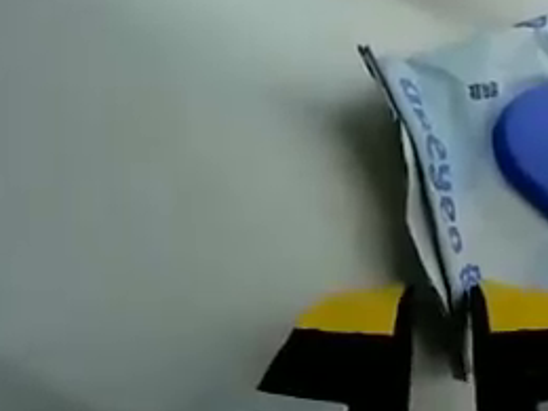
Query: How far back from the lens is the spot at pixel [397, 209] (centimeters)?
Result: 13.8
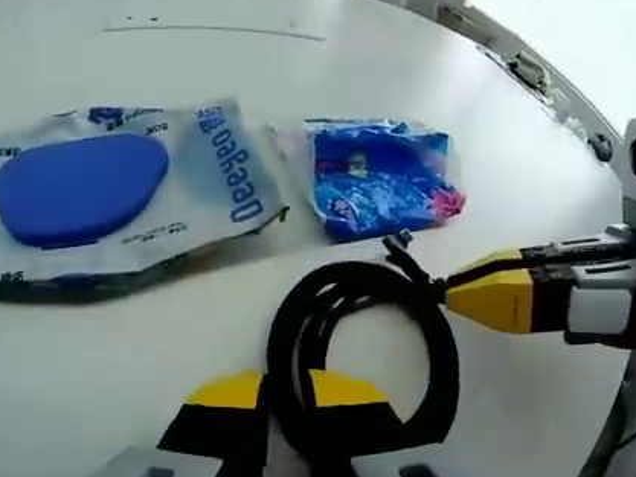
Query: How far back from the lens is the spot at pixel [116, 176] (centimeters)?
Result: 14.0
